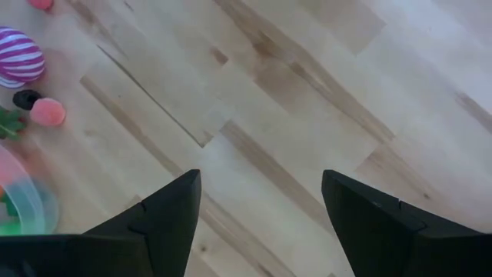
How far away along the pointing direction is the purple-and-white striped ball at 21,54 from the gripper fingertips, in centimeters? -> 16.2 cm along the approach axis.
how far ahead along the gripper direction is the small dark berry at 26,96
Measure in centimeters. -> About 16.7 cm, forward only.
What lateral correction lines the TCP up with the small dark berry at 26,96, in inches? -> 9.7 in to the left.
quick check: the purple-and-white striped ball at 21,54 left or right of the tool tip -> Looks like left.
